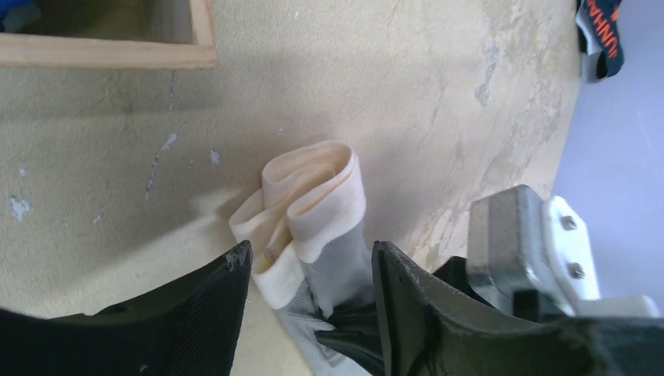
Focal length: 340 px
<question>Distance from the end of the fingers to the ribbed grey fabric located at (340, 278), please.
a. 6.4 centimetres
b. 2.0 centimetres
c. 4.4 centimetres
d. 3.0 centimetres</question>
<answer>a. 6.4 centimetres</answer>
